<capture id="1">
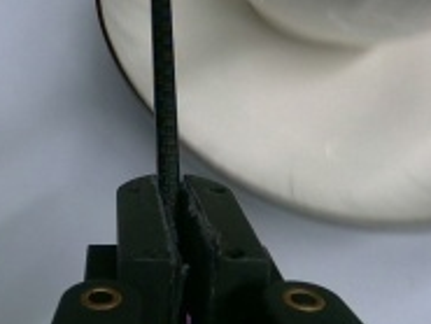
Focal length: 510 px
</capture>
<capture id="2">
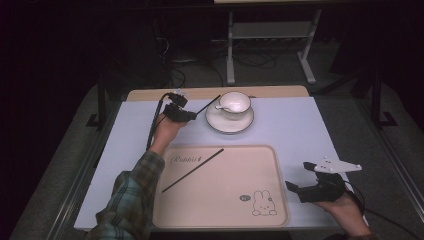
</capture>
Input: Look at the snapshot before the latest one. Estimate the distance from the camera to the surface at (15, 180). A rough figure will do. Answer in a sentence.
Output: Its depth is about 168 millimeters.
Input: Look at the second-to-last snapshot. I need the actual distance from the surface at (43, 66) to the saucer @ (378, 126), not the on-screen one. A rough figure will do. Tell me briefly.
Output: Close to 133 millimeters.
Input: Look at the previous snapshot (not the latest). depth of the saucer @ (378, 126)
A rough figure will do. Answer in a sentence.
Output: Its depth is about 210 millimeters.
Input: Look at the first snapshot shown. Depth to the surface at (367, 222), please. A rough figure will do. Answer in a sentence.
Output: It's about 158 millimeters away.
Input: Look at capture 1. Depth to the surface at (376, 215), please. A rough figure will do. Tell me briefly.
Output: Approximately 174 millimeters.
